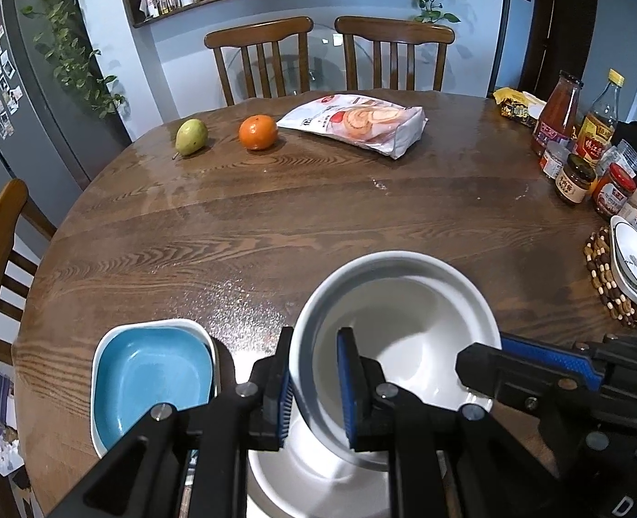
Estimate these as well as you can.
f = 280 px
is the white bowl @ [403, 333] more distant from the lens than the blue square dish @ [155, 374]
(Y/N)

N

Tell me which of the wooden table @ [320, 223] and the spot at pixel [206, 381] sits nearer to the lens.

The spot at pixel [206, 381]

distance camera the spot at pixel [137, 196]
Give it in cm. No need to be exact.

39 centimeters

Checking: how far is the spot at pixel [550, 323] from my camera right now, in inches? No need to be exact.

9 inches

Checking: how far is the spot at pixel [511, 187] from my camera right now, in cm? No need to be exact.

34 centimeters

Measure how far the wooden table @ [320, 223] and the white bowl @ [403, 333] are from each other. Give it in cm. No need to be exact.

21 centimeters

